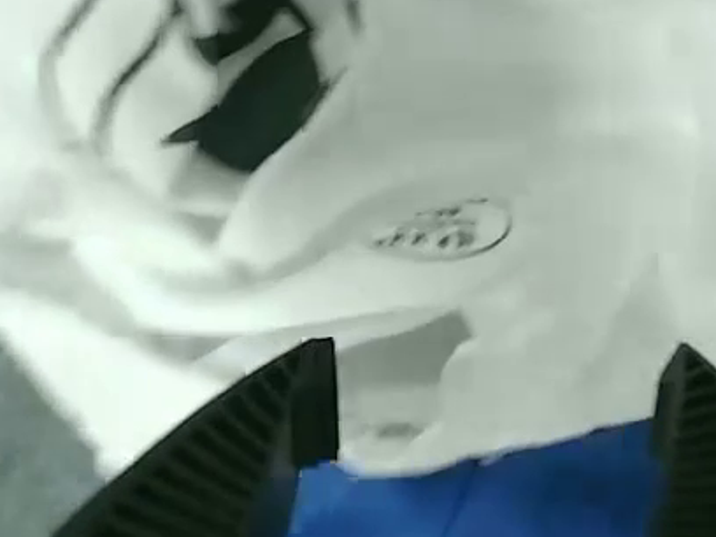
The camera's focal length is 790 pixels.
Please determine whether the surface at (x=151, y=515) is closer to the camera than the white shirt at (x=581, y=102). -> Yes.
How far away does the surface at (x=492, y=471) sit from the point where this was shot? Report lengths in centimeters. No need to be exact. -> Roughly 22 cm from the viewpoint.
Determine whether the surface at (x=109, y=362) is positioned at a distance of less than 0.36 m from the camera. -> Yes.
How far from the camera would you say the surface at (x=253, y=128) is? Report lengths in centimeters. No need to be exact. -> 18 cm, roughly.
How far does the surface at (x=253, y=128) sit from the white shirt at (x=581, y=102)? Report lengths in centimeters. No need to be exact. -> Looks like 8 cm.
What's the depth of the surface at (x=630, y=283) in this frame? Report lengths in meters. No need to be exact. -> About 0.19 m from the camera.
